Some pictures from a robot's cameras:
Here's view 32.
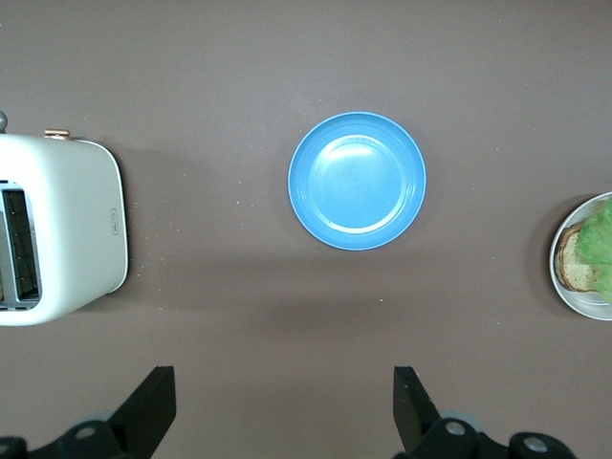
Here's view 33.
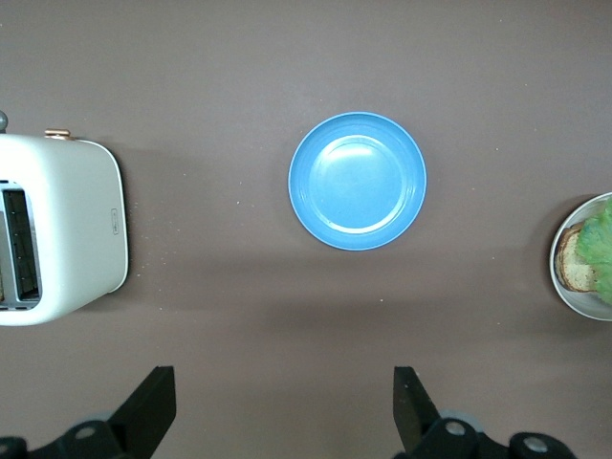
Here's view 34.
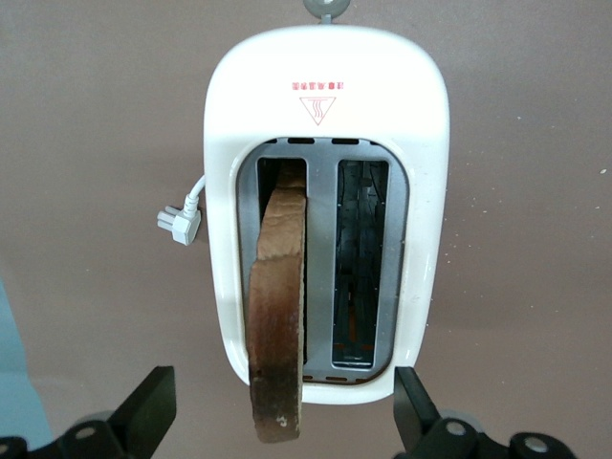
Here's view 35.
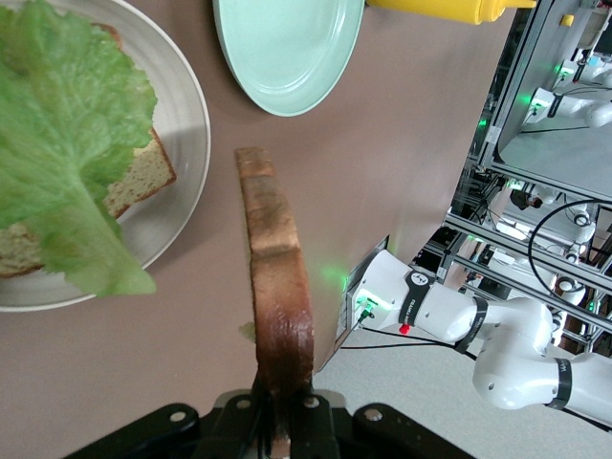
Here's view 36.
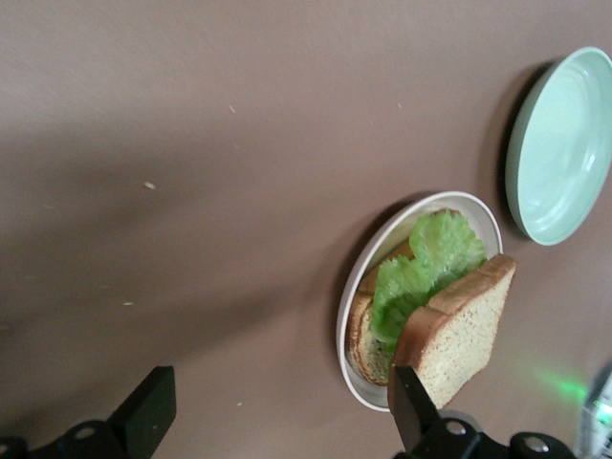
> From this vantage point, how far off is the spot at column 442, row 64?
285 millimeters.
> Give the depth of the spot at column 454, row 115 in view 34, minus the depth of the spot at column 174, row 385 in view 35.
-127 millimeters.
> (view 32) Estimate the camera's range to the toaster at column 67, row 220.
429 millimeters.
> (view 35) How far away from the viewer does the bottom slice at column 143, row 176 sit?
272 millimeters.
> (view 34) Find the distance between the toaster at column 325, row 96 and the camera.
170 millimeters.
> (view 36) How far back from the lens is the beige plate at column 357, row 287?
285 millimeters.
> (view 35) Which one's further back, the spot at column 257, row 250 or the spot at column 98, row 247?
The spot at column 98, row 247.
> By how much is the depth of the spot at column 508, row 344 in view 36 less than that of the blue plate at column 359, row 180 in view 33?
75 millimeters.
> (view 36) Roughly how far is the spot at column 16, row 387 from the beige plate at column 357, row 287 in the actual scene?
213 millimeters.
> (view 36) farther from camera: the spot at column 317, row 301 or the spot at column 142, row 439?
The spot at column 317, row 301.
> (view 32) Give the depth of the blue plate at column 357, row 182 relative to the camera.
547 millimeters.
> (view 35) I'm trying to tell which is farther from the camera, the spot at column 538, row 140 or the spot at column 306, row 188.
The spot at column 538, row 140.
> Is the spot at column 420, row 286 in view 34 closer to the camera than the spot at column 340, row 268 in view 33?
Yes.
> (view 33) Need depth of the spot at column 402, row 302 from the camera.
584 millimeters.
